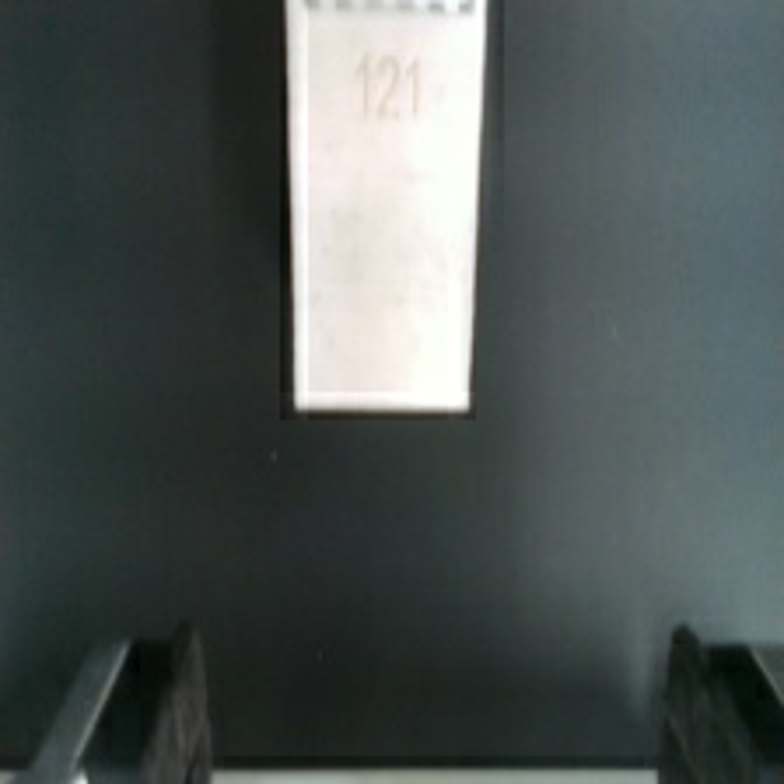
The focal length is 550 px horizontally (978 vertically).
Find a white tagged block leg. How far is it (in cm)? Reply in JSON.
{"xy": [386, 96], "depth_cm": 8.5}
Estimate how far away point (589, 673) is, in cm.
14.7
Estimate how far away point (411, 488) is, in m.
0.134
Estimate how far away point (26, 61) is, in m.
0.111
